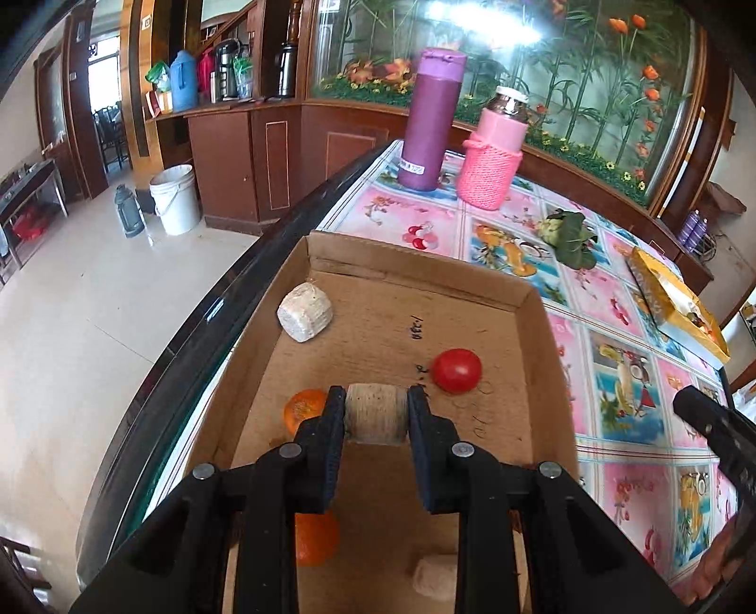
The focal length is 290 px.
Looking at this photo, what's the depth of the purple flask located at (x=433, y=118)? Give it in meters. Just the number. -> 0.319
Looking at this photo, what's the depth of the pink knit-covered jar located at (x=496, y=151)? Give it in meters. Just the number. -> 0.318
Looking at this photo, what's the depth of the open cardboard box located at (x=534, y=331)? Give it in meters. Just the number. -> 0.217
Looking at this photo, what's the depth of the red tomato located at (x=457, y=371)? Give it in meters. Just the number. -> 0.177
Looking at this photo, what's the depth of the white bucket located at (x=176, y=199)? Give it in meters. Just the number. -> 1.280
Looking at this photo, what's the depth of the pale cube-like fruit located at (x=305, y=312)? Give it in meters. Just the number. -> 0.185
